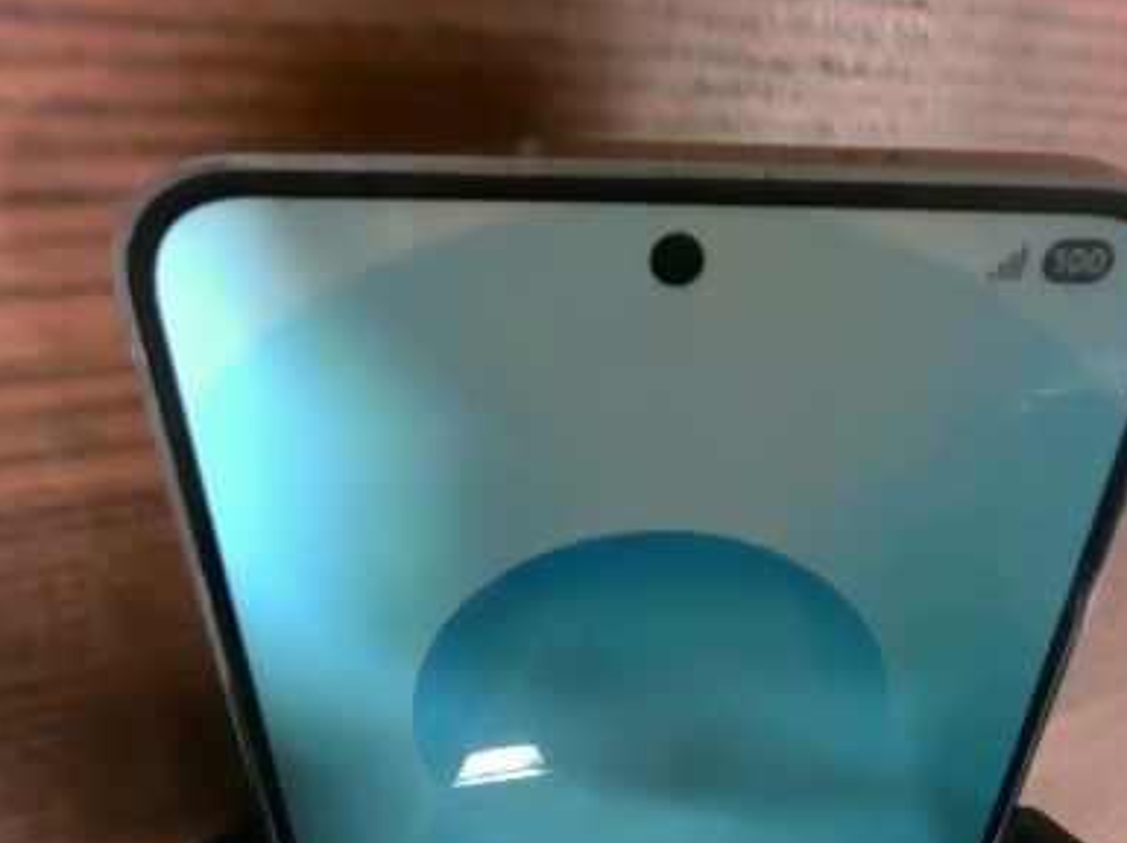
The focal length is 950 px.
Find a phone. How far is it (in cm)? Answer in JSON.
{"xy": [651, 440], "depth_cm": 6.5}
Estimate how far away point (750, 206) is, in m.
0.057
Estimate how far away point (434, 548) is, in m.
0.068
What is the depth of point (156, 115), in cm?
6.1
